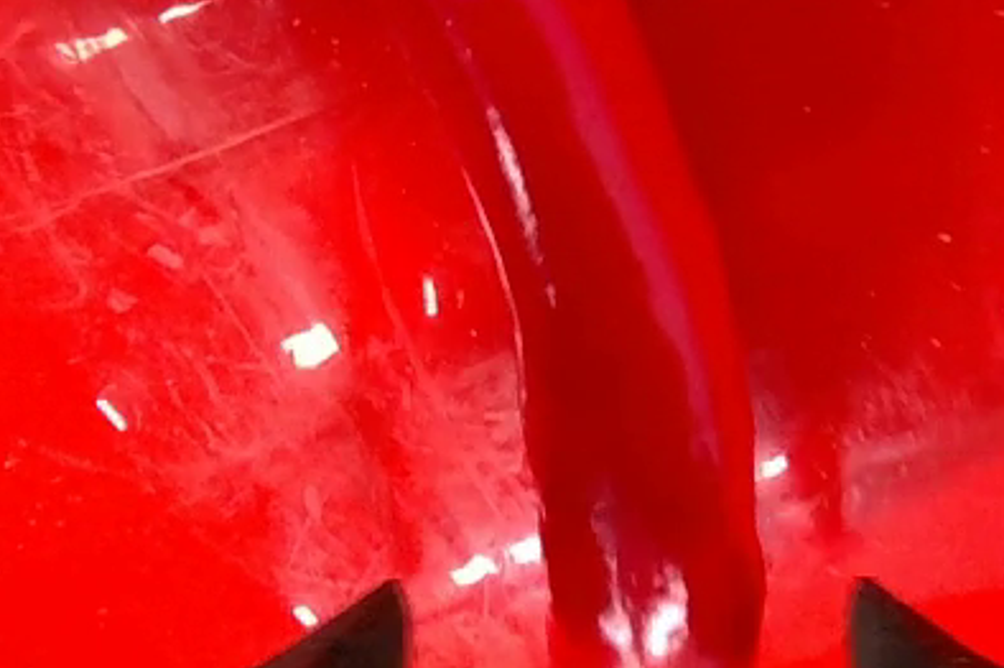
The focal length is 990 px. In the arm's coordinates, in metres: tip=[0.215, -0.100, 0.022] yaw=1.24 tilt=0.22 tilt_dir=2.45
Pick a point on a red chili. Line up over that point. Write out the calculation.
Red chili: pixel (595, 215)
Going straight down, the gripper lands at: (617, 582)
Offset right in the picture ≈ -0.002 m
Offset up in the picture ≈ 0.063 m
Picture right, in the arm's axes = (cos(yaw), sin(yaw)) = (cos(1.24), sin(1.24)) = (0.325, 0.946)
Picture up, in the arm's axes = (-sin(yaw), cos(yaw)) = (-0.946, 0.325)
Move = offset right · picture right + offset up · picture up = -0.002 · (0.325, 0.946) + 0.063 · (-0.946, 0.325) = (-0.060, 0.019) m
New position = tip + move = (0.215, -0.100) + (-0.060, 0.019) = (0.155, -0.081) m
Length of the move = √((-0.060)² + 0.019²) = 0.063 m
Lined up already (within 0.02 m)? 0.063 ≥ 0.02, so no
